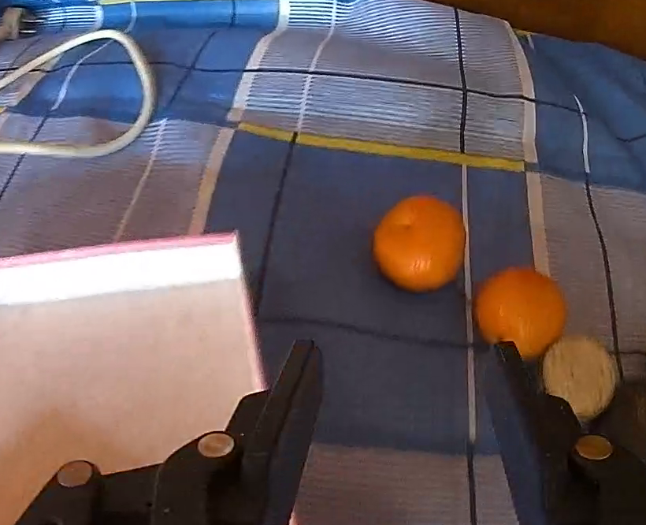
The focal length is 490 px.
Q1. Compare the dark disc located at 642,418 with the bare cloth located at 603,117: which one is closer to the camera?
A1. The dark disc.

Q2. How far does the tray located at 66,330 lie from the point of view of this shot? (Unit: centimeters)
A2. Around 19.6 centimeters.

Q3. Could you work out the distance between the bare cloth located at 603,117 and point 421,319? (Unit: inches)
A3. Around 7.9 inches.

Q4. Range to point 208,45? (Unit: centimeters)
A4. Around 30.4 centimeters.

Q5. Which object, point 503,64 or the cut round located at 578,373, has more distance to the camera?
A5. Point 503,64.

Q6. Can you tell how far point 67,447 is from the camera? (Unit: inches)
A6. Around 6.7 inches.

